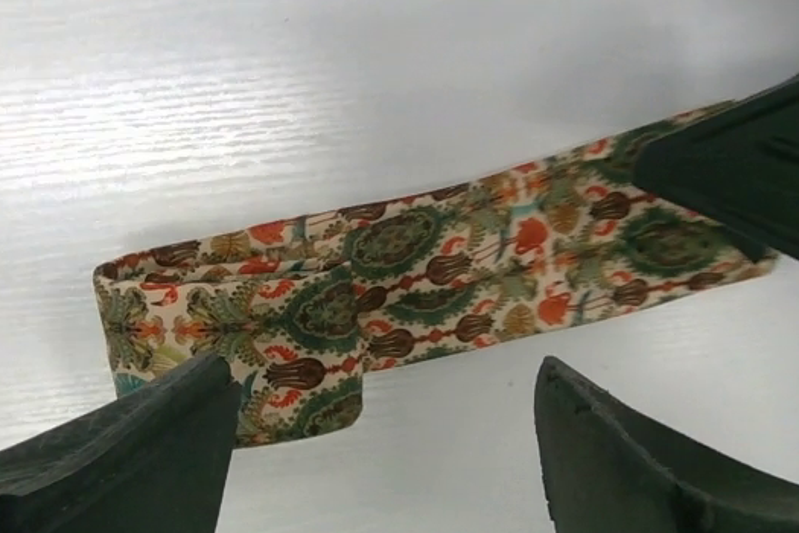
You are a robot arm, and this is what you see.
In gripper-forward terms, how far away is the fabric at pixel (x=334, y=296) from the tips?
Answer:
Approx. 53 millimetres
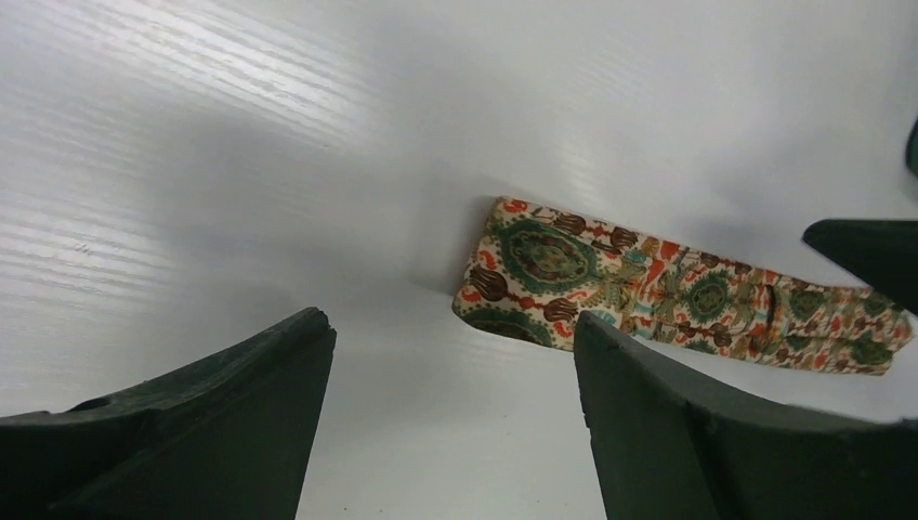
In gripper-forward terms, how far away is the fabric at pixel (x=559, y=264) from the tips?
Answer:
Approx. 37 millimetres
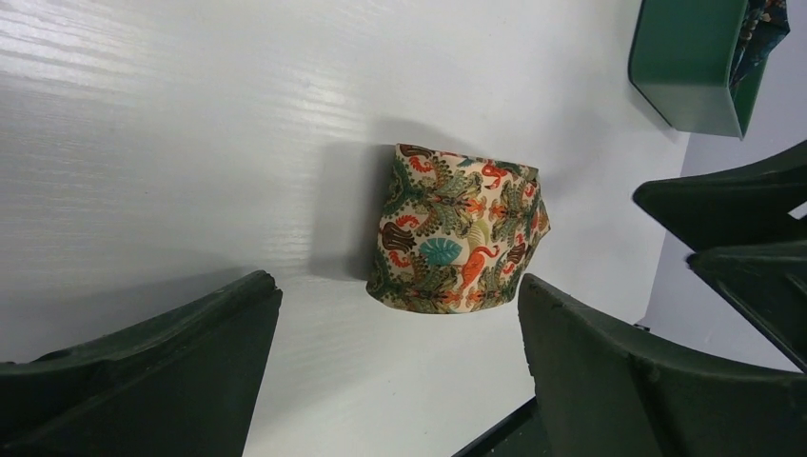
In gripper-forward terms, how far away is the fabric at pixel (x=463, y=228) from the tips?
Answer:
Approx. 27 millimetres
